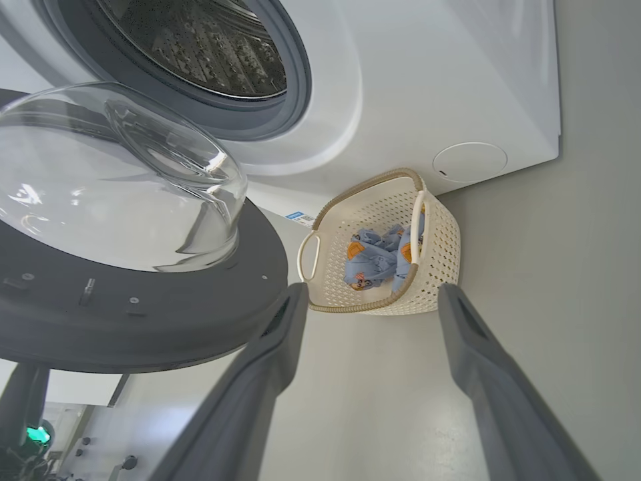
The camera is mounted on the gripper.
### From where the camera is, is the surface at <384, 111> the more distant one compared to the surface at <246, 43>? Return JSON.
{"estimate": false}

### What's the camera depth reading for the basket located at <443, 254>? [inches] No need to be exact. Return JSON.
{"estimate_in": 18}

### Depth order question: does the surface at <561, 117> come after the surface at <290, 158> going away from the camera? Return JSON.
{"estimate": false}

